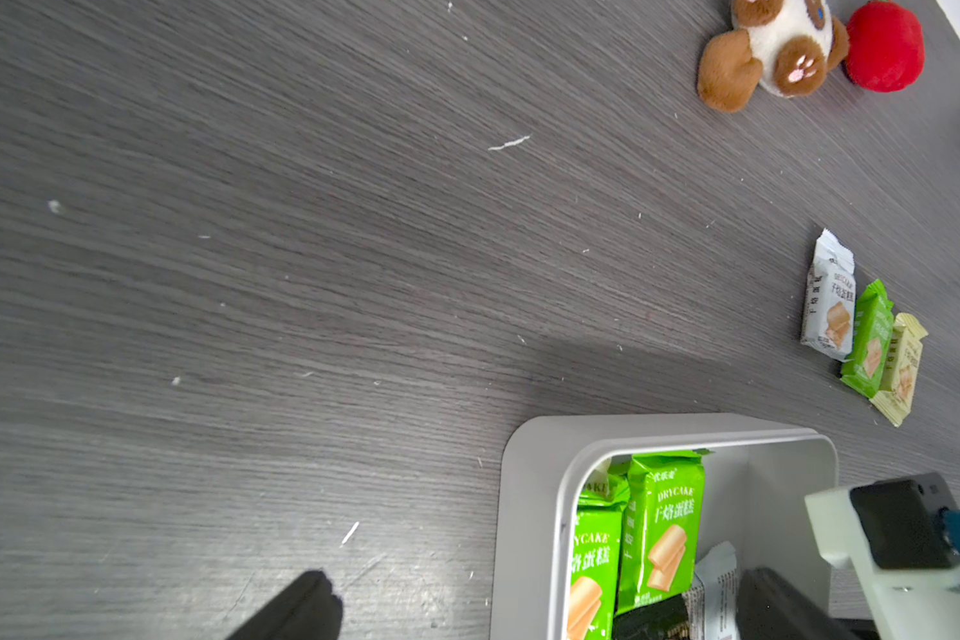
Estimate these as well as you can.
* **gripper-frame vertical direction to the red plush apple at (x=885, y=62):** up
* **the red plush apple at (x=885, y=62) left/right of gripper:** right
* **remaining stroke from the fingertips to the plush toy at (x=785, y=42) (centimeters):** 23.8
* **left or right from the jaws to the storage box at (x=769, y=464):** right
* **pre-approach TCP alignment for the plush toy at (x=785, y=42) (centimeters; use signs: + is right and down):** 15.3, -12.7
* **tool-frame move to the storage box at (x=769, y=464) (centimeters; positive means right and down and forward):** 16.0, 9.8, 15.8
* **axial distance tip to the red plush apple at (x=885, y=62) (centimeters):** 31.4
